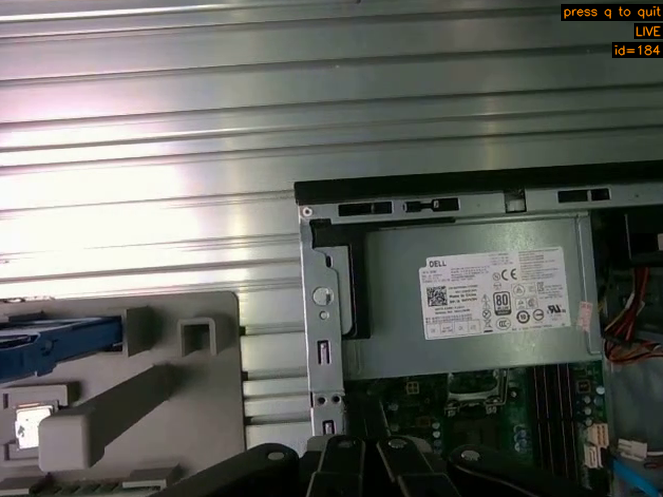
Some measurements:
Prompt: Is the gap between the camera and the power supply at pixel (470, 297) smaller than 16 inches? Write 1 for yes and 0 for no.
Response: 1

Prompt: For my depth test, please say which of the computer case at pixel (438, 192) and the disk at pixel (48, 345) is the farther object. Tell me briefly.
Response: The disk, I'd say.

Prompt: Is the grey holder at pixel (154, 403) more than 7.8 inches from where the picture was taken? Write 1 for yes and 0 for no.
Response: 1

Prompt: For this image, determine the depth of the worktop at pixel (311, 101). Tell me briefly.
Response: About 15.1 inches.

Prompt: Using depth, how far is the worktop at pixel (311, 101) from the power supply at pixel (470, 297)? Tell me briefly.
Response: Best guess: 9.8 inches.

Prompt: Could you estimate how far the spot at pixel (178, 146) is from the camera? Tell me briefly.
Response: It's about 14.9 inches away.

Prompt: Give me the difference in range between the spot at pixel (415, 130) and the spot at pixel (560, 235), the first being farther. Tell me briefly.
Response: by 6.5 inches

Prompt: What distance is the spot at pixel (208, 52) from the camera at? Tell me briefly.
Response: 15.2 inches.

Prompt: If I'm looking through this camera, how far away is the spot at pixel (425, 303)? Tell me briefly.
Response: Looks like 8.5 inches.

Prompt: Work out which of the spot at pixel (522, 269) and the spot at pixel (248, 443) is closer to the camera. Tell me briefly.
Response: The spot at pixel (522, 269) is nearer.

